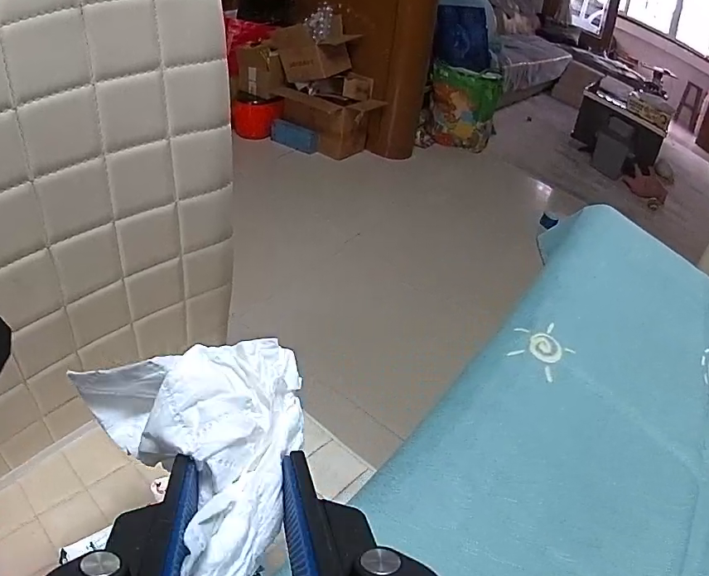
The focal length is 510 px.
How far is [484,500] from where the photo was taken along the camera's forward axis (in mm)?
210

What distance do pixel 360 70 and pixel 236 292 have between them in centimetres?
125.0

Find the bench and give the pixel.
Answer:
(653, 481)

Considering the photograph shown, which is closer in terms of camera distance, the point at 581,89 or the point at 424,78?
the point at 424,78

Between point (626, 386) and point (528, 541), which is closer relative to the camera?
point (528, 541)

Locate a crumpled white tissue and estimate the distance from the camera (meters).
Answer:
(231, 431), 0.119 meters

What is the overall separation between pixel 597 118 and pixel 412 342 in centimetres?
231.9

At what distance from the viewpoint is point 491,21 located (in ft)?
7.950

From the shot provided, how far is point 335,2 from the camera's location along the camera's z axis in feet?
6.544

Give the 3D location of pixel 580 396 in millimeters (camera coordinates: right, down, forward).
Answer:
(133, 58, 270)

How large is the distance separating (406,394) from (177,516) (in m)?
1.212

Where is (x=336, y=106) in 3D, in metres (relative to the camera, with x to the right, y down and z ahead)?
(-0.048, -0.755, 2.036)

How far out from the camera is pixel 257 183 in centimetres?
192.2

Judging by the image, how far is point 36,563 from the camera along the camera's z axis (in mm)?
376

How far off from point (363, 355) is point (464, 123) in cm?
158.5

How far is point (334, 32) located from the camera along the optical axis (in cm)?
195.2

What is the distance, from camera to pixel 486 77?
2336mm

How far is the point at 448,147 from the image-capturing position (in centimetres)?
252.6

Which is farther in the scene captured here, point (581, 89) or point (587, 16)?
point (587, 16)
